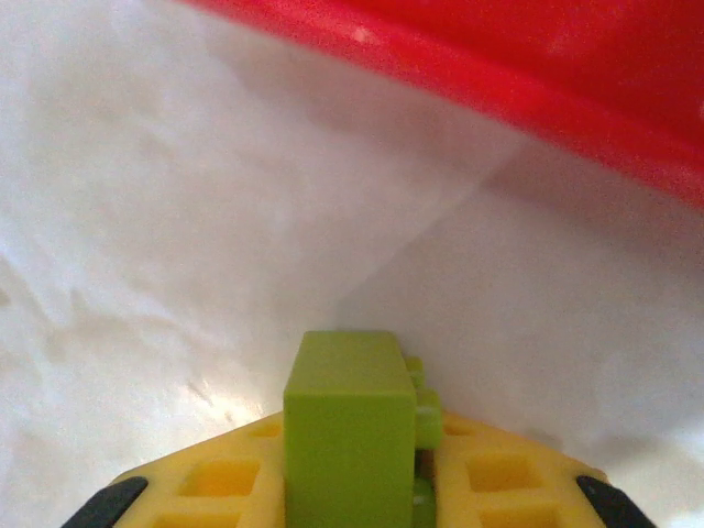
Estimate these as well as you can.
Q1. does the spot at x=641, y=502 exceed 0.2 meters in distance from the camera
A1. No.

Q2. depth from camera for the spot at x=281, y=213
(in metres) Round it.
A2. 0.09 meters.

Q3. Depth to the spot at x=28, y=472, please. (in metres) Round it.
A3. 0.11 meters.

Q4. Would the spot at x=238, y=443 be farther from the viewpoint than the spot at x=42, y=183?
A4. No.

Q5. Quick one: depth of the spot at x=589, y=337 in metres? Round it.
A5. 0.09 meters.

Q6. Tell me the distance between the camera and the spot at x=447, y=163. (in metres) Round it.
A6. 0.09 meters.

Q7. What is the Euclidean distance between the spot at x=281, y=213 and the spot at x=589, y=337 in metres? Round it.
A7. 0.07 meters.

